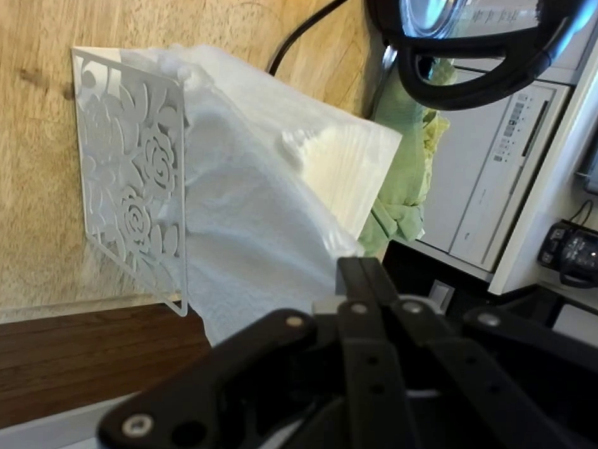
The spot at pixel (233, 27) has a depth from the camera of 42.5 cm.
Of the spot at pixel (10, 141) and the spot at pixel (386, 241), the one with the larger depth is the spot at pixel (386, 241).
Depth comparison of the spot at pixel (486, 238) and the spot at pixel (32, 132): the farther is the spot at pixel (486, 238).
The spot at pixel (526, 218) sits 153.8 cm from the camera.
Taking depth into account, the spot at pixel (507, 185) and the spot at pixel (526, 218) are 12.2 cm apart.
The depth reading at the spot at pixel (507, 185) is 157.1 cm.
